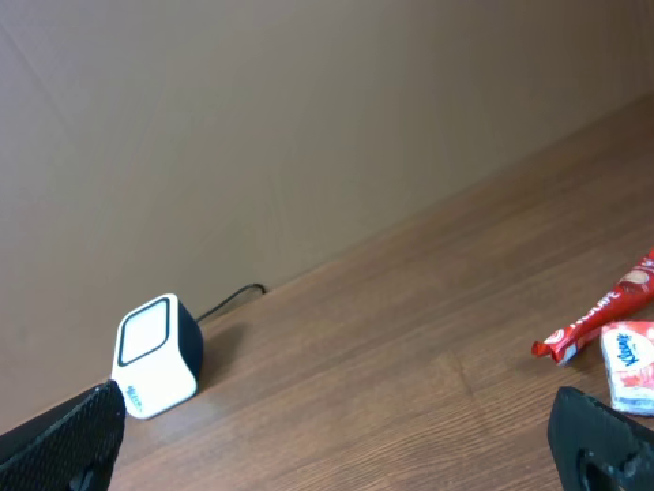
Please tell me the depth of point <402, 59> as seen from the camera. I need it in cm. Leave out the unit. 55.8
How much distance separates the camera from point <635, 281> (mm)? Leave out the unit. 313
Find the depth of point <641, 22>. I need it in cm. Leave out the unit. 56.9
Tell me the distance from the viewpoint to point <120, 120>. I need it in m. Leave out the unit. 0.550
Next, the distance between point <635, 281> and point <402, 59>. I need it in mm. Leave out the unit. 381
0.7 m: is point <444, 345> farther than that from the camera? no
